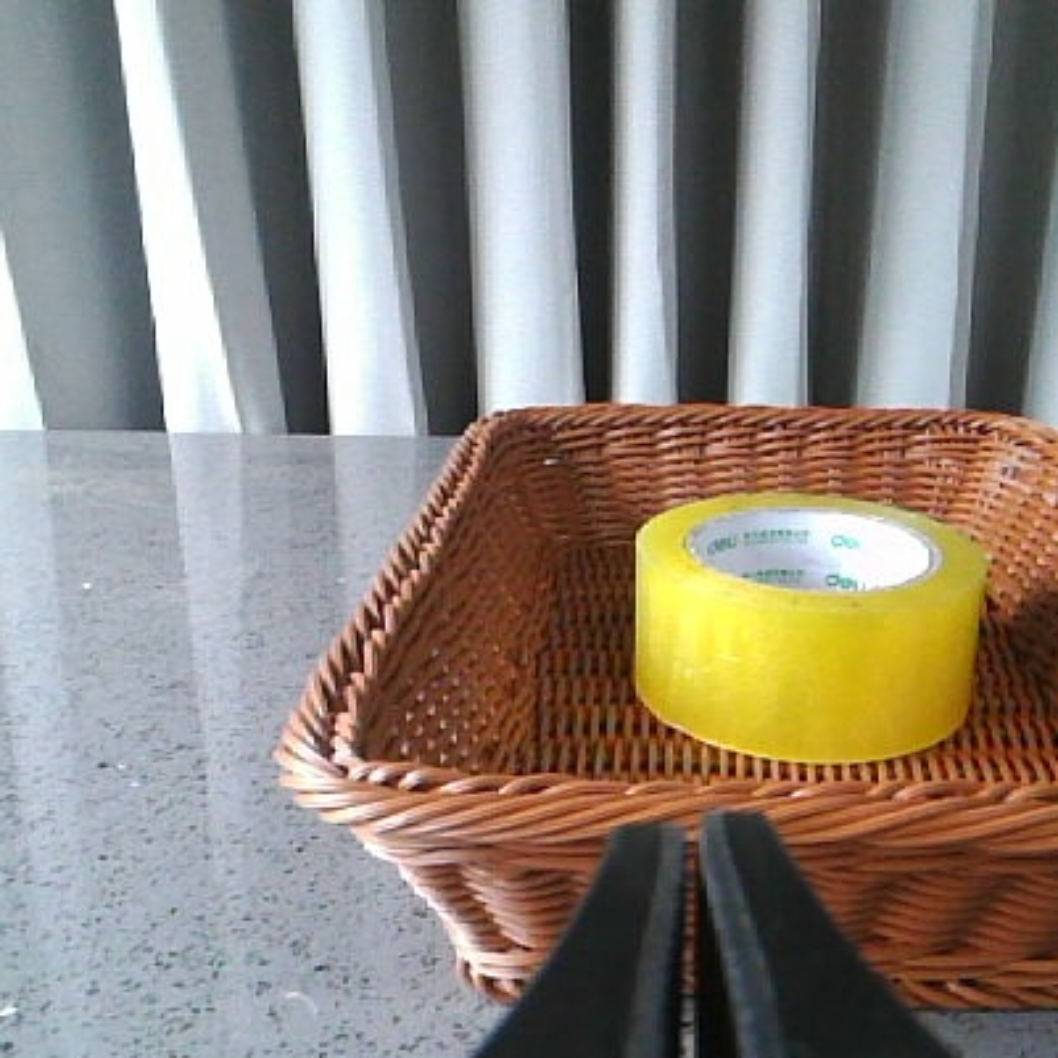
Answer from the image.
Question: how wide is the tape @ (806, 621), more than 20 cm? Reply YES or NO.
Answer: NO

